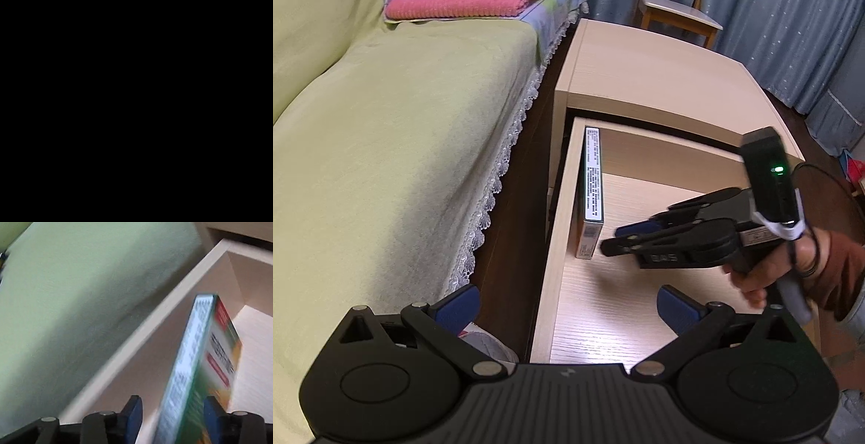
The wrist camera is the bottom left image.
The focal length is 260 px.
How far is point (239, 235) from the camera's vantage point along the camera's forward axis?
0.23 meters

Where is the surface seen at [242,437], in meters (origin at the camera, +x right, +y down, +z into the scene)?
(0.033, 0.034, 0.076)

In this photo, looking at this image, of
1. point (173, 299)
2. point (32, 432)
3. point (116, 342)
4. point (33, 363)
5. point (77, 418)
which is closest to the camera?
point (32, 432)

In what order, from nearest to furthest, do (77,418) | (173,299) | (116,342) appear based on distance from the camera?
(77,418), (173,299), (116,342)

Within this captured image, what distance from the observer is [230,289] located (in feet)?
0.85

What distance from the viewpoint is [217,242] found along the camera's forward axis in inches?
9.83

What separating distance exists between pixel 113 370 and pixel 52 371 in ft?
0.76

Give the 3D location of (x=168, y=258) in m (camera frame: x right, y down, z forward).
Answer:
(0.050, -0.123, 0.426)

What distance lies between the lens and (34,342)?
39.3 centimetres

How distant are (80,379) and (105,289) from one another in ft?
0.52

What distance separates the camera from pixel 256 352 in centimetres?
25.3

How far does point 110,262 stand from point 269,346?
0.27 meters

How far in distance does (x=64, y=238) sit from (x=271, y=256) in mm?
430

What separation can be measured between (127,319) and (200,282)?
9.09 inches

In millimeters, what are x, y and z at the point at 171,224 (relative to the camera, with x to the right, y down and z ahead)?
(53, -180, 412)

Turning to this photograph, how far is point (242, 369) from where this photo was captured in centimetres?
25.2

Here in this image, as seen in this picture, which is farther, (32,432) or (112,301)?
(112,301)

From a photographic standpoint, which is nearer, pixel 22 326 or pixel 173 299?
pixel 173 299

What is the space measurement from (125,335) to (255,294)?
0.841 ft

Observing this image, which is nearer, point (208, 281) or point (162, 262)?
point (208, 281)

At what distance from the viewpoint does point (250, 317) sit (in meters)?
0.28

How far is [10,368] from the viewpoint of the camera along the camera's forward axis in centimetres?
39.7

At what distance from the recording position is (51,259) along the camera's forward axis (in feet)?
1.61
